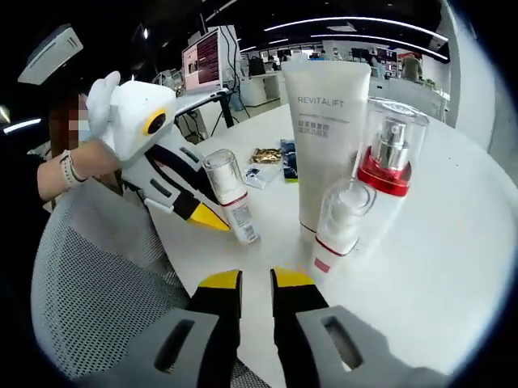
How many centimetres is the small white bottle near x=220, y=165 from the camera along each axis? The axes are x right, y down, z forward; give signed x, y, z.
Answer:
(-3.0, -2.3, 13.3)
Compute the position of the white Revitalift tube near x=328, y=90 relative to the camera in centimetres. Axis convention: x right, y down, z forward.
Answer:
(4.2, -6.2, 8.3)
